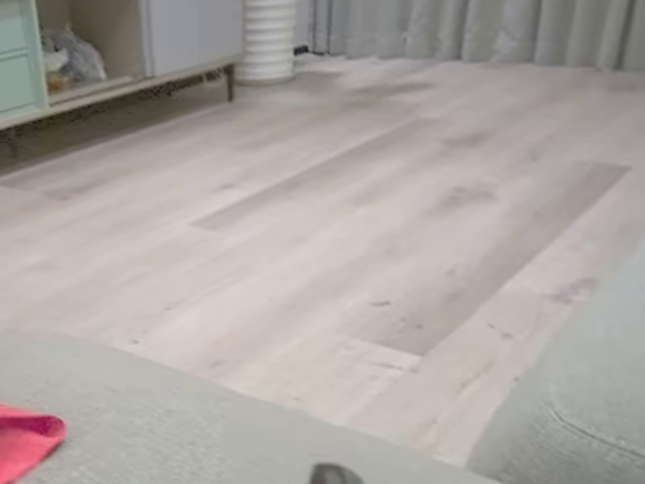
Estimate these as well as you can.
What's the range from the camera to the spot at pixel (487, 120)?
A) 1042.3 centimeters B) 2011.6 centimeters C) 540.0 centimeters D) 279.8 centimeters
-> D
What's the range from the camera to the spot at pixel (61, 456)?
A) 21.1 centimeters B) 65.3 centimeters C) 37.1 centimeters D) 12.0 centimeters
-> C
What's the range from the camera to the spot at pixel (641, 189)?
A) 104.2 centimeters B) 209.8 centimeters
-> B
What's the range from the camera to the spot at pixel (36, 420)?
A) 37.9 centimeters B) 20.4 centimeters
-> A
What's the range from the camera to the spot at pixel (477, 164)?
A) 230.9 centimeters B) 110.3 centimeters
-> A
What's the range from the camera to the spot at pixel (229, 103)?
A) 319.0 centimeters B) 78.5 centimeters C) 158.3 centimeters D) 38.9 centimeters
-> A
